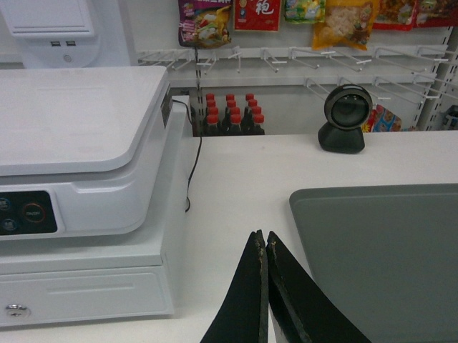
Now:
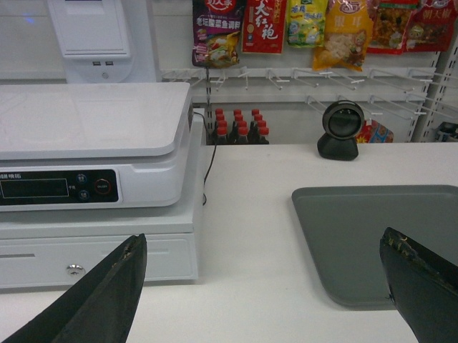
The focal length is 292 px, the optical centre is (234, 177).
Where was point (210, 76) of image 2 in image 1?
[199, 57]
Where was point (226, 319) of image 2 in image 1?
out of view
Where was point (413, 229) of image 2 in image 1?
[431, 240]
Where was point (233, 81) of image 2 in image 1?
[225, 63]
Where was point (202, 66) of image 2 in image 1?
[190, 46]
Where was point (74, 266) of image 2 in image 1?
[15, 306]
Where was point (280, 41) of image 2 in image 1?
[277, 16]
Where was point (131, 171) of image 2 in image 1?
[72, 191]
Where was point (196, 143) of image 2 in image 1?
[174, 139]
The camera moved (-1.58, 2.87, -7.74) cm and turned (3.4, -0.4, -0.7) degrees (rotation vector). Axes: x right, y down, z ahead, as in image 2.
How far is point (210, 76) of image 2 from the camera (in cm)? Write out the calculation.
Match in image 1: (199, 57)
Lens distortion: small
With the camera's turn undone = (199, 57) rotated by (-3.4, 0.4, 0.7) degrees = (203, 76)
Shift in x = 203 - 210 = -7 px, too small to triangulate
Depth: about 106.2 cm
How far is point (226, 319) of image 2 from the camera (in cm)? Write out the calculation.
Match in image 1: out of view, so can't triangulate
Depth: about 33.4 cm
